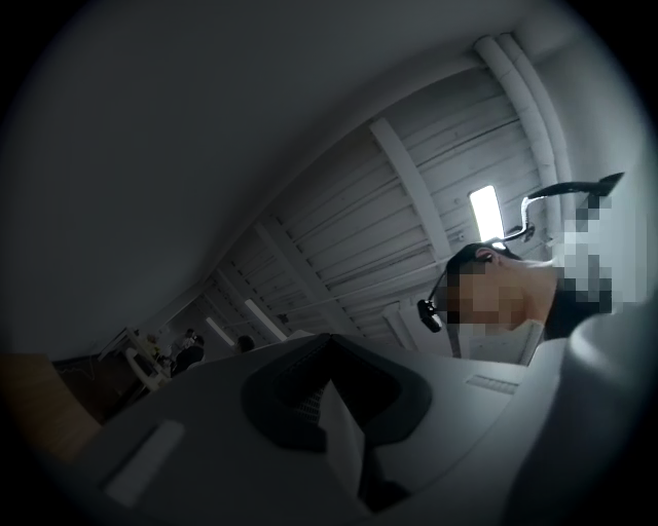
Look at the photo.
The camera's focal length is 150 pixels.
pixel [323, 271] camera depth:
7.6 feet
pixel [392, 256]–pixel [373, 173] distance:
3.2 feet
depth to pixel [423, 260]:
5.6 feet
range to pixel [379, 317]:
7.8 feet
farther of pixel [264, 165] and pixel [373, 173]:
Pixel [373, 173]
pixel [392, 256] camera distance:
6.0 feet
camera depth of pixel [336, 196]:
5.6 feet
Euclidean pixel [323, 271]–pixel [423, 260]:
4.5 feet
